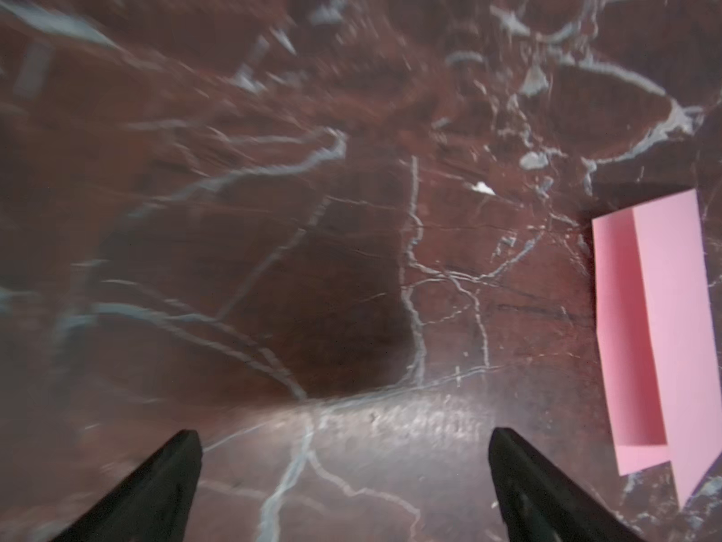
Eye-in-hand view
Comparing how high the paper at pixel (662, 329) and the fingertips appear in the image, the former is higher.
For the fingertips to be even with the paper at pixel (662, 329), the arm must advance 2.2 inches.
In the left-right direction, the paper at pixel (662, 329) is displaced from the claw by 6.1 inches right.
